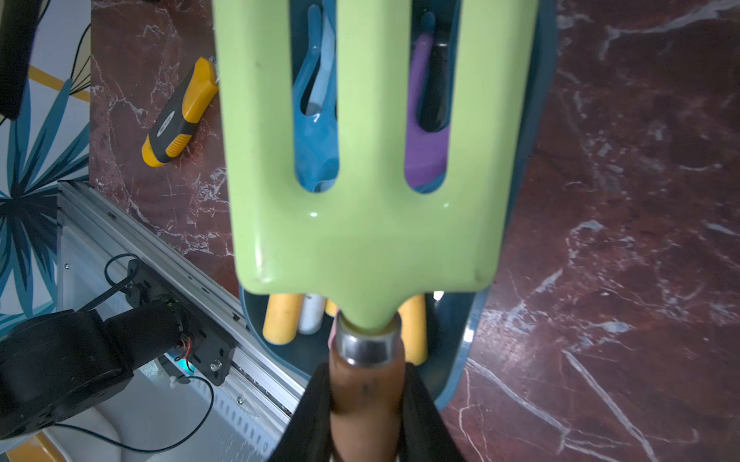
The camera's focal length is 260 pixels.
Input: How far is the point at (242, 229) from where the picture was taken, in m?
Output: approx. 0.063 metres
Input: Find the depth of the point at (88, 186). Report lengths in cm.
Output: approx. 43.2 centimetres
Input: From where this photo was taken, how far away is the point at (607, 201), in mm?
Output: approx. 159 millimetres
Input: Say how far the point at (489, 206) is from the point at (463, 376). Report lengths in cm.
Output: approx. 19.9 centimetres
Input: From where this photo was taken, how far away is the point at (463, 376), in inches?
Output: approx. 8.4 inches
